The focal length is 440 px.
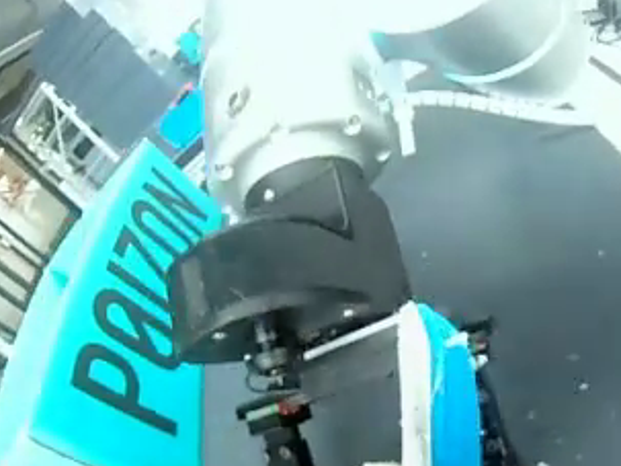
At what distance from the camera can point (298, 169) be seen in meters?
0.188

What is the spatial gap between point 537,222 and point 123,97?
1.699 metres

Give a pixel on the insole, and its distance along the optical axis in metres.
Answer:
[451, 430], 0.086 metres

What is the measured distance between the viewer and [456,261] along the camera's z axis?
27.2 centimetres

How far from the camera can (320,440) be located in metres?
0.252

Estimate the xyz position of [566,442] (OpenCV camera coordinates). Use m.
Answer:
(0.115, 0.094, 0.155)

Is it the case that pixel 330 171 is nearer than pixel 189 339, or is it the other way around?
pixel 189 339

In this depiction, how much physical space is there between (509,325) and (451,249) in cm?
7.7

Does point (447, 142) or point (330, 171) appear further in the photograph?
point (447, 142)

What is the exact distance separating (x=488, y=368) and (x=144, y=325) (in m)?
0.291

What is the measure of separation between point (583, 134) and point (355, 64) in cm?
19.4

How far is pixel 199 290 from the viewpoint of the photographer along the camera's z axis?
131mm

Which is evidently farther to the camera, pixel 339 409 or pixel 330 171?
pixel 339 409

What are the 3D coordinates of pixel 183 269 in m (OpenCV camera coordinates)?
(-0.042, 0.010, 0.137)

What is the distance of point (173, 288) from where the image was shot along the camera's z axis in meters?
0.140

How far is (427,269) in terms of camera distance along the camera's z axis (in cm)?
28.4

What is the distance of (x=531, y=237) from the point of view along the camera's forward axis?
9.69 inches

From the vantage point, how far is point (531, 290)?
8.71 inches
